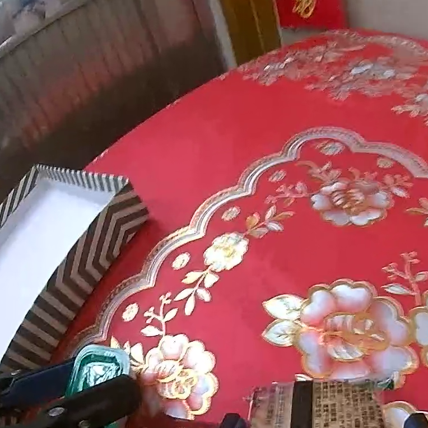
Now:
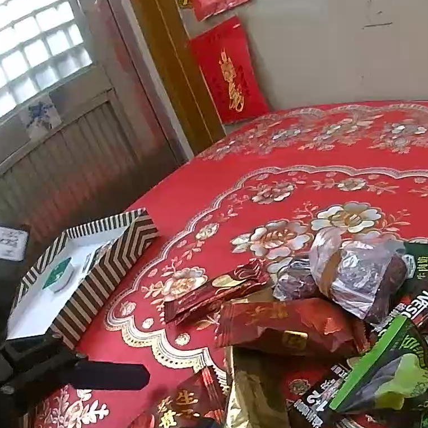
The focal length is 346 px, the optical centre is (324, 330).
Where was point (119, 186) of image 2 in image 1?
[128, 88]
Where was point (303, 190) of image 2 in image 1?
[404, 217]
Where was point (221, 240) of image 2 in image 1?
[248, 290]
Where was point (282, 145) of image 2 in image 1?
[366, 92]
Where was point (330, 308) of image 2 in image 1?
out of view
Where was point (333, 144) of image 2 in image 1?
out of view
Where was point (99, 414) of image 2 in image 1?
out of view
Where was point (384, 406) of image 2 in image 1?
out of view
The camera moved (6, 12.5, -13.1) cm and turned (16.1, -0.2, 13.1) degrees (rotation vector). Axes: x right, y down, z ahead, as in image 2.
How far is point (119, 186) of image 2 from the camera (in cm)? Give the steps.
Same point in image 1: (128, 88)
Lens distortion: too large to triangulate
Depth by eye ≈ 62.4 cm
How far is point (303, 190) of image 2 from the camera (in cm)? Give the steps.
Same point in image 1: (404, 217)
Lens distortion: too large to triangulate
Depth by eye ≈ 33.9 cm
